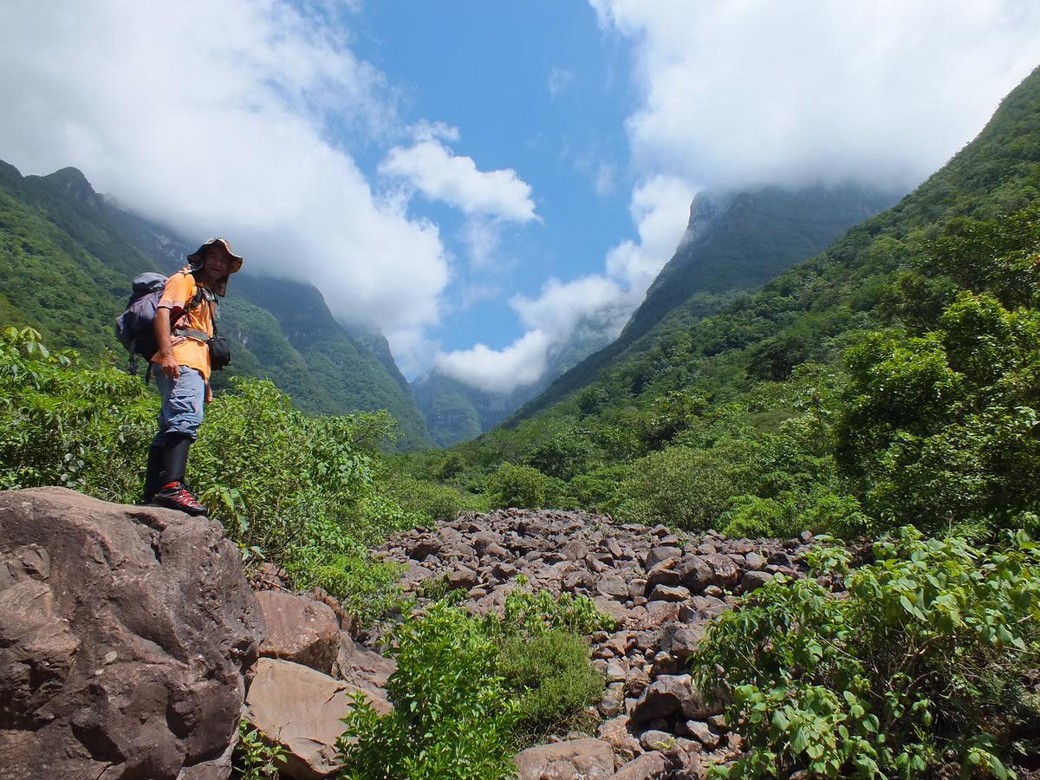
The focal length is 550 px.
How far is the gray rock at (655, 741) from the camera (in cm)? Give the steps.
Opposite edges: (638, 739), (675, 740)
True span ≈ 33.0 cm
Apparent span = √((675 - 638)² + (740 - 739)²) = 37 px
Depth = focal length × true span / apparent span = 550 × 33.0 / 37 = 490.5 cm
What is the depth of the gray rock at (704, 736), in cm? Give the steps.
Opposite edges: (686, 721), (718, 744)
True span ≈ 34.8 cm
Apparent span = √((718 - 686)² + (744 - 721)²) = 39 px
Depth = focal length × true span / apparent span = 550 × 34.8 / 39 = 490.8 cm
